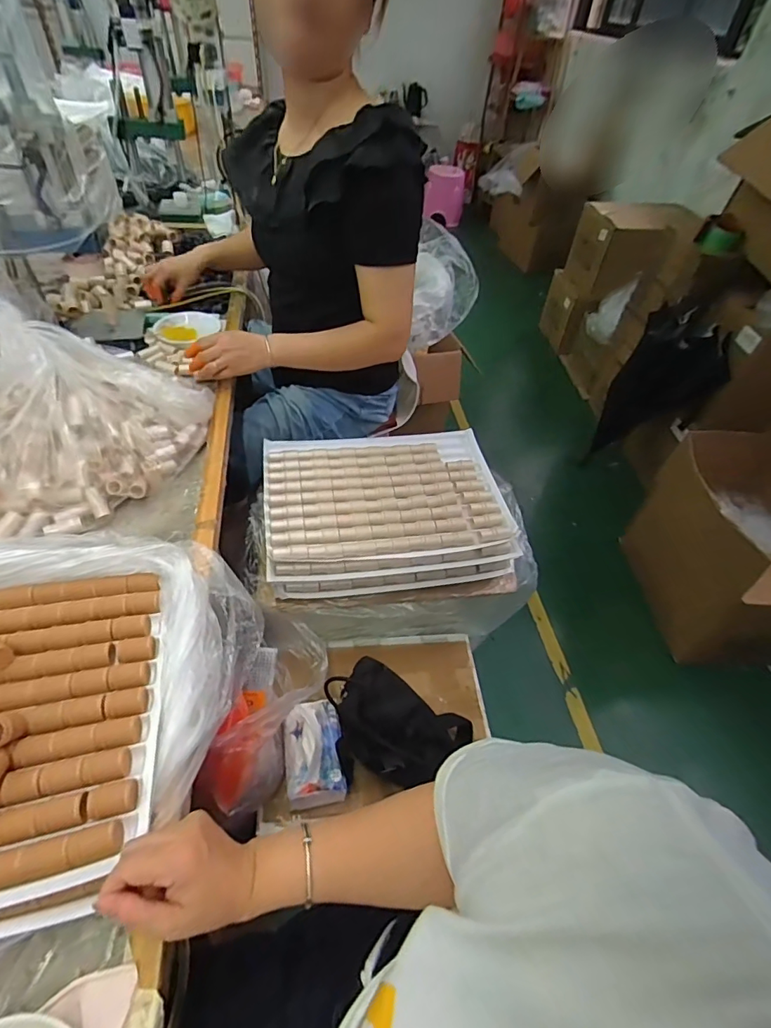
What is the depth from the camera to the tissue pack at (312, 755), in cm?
76.9
